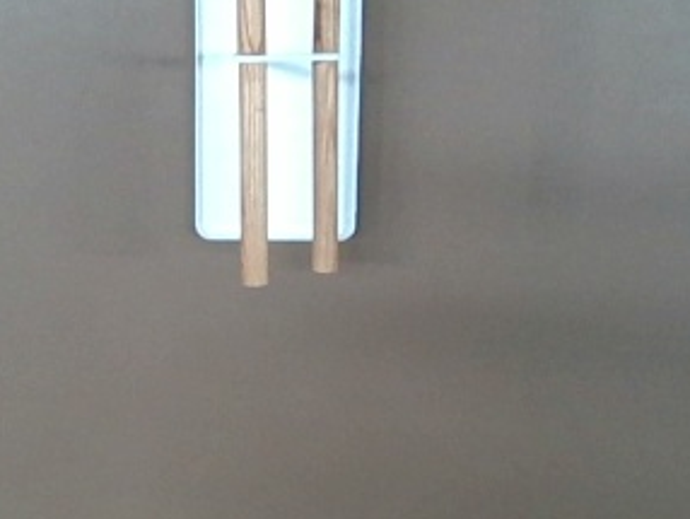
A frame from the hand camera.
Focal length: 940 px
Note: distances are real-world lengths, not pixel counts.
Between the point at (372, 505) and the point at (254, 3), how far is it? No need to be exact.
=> It comes to 15 in.
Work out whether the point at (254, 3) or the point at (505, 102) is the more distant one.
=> The point at (505, 102) is the farther one.
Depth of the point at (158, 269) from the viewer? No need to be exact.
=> It's roughly 25 in from the lens.
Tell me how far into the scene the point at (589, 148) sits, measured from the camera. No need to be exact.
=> Approximately 25 in.
